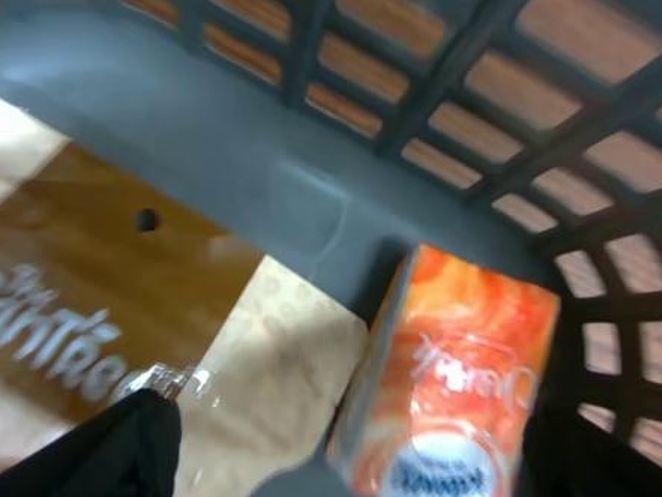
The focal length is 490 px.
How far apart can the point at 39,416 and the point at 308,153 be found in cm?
11.0

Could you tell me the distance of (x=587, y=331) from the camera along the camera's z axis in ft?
0.513

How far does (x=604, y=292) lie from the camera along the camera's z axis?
0.495ft

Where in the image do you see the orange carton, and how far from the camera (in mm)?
(445,373), 145 mm

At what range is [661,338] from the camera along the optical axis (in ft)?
0.436

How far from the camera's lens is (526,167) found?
138 millimetres

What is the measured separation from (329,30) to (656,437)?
0.456 ft

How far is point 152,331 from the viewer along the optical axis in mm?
140

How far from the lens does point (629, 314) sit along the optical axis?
14.3 cm

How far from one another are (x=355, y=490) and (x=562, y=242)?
0.331 feet

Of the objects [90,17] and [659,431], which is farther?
[90,17]

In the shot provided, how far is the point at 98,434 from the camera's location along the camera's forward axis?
0.074 m

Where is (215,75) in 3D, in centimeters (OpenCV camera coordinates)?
(-3.9, -5.9, 16.8)

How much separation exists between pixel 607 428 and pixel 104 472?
0.136 metres

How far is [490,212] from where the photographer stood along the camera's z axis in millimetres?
167

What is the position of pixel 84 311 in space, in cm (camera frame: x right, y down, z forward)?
(-6.7, 1.7, 13.4)

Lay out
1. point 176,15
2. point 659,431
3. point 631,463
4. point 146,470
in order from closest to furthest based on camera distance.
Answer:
1. point 631,463
2. point 146,470
3. point 659,431
4. point 176,15
